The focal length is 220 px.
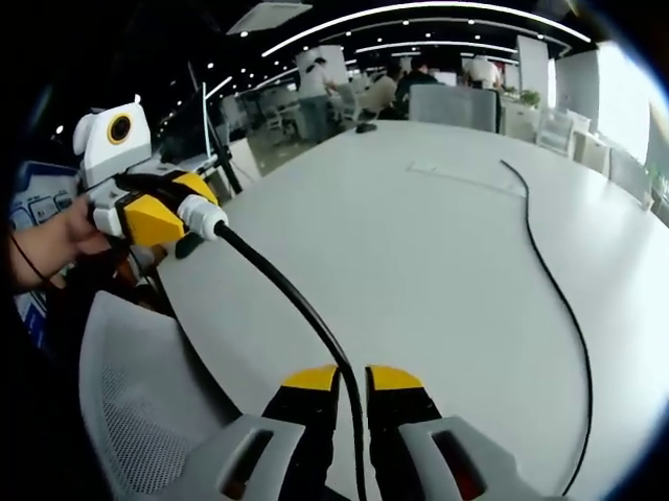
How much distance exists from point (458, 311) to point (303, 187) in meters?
0.451

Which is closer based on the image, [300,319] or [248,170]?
[300,319]

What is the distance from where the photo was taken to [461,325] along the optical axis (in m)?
0.212

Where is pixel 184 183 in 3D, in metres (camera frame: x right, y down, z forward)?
(-0.108, -0.052, 0.114)

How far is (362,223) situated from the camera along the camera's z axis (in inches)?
14.64

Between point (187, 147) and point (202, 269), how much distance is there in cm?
53.9

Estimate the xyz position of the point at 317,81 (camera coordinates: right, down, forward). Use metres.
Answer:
(-0.399, -2.618, 2.456)

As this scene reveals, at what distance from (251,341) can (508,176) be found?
0.641 metres

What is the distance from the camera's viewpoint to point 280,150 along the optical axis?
3534mm

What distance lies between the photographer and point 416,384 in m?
0.078

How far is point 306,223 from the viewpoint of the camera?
404 millimetres

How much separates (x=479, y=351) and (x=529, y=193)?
0.409m

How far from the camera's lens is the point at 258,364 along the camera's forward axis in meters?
0.223

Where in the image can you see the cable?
(293, 296)

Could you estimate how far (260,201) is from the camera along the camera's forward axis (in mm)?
525

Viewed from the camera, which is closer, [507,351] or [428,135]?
[507,351]

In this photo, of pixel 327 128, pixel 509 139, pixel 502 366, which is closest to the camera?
pixel 502 366

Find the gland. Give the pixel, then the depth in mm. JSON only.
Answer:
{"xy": [200, 216], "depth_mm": 96}

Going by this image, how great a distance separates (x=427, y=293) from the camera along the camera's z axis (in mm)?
251
